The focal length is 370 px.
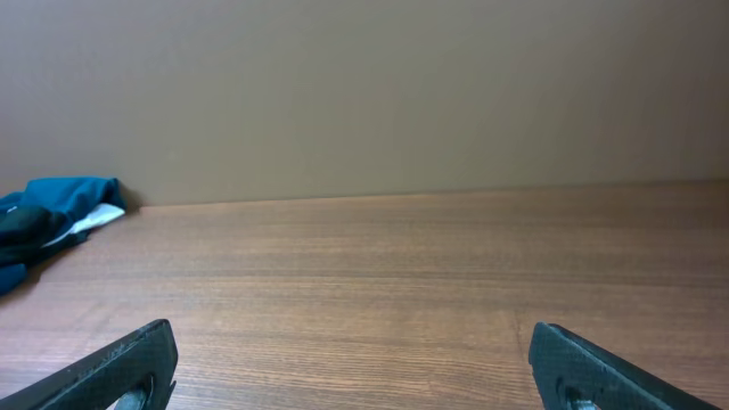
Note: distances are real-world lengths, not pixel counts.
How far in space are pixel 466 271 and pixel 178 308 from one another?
13.10 inches

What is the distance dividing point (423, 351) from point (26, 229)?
597 mm

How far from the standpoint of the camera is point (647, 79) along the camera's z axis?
49.7 cm

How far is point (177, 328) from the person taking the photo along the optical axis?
0.392m

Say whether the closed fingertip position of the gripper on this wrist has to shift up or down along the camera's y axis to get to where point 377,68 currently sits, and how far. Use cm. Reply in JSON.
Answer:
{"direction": "up", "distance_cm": 23.2}

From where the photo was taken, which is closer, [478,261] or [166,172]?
[478,261]

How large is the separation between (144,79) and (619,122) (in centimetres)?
73.3

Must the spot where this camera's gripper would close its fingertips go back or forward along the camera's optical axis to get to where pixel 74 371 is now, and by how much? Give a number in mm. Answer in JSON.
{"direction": "back", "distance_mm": 30}

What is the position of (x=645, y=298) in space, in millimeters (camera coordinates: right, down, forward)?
(272, 91, 349)

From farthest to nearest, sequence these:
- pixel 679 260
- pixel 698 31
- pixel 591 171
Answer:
pixel 591 171, pixel 698 31, pixel 679 260

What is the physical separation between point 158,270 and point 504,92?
1.791 ft

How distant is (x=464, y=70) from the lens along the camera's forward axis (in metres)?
0.524

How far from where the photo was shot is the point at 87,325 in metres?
0.415

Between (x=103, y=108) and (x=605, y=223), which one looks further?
(x=103, y=108)

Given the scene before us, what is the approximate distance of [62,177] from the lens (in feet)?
2.350

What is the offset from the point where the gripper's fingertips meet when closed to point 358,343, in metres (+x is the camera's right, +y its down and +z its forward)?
(-0.002, 0.095, 0.249)

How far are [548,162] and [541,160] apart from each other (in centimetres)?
1.2

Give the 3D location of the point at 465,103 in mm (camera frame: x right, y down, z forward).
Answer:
(155, -149, 546)

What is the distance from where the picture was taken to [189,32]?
550 mm

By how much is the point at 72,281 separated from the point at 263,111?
364mm

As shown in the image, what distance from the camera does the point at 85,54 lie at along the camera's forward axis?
589 millimetres

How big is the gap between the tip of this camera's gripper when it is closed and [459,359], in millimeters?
253

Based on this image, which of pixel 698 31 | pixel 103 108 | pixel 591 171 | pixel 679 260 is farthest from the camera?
pixel 103 108

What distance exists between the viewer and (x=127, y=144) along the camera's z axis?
0.660 m

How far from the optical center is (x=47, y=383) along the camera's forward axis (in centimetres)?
6.1

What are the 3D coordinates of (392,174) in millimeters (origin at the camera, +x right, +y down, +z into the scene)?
(53, -49, 619)

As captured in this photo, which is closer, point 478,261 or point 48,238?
point 478,261
